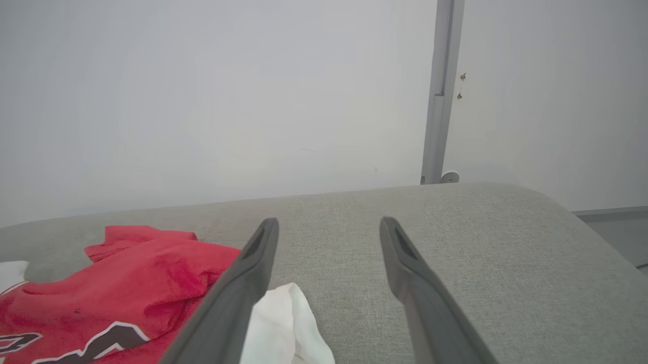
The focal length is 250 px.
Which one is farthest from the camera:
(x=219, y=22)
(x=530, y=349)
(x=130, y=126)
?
(x=130, y=126)

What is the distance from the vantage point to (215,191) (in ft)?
1.938

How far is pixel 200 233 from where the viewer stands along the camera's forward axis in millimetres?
348

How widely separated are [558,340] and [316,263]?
0.217 m

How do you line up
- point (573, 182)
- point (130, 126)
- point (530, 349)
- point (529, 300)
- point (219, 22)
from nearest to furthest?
point (530, 349), point (529, 300), point (219, 22), point (130, 126), point (573, 182)

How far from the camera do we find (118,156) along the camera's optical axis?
0.544 metres

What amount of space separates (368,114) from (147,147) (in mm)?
478

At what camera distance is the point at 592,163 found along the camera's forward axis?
593 millimetres

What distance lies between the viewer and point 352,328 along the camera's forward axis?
21.3cm

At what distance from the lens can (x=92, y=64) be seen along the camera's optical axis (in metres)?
0.455

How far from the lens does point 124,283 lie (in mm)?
196

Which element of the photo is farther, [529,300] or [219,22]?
[219,22]

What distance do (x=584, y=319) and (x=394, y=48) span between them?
0.451 metres

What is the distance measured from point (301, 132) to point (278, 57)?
14.7 cm

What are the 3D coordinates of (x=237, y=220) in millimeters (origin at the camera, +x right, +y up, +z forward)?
(-125, -58, 367)

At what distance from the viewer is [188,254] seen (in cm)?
22.5

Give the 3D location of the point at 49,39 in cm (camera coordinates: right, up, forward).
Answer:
(-50.4, 26.2, 42.9)

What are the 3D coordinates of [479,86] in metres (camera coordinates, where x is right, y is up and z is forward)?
(0.322, 0.195, 0.509)

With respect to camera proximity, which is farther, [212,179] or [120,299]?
[212,179]

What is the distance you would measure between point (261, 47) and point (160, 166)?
345 mm

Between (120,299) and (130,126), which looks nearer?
(120,299)

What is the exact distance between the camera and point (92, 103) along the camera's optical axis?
1.601 feet

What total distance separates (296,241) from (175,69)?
405mm
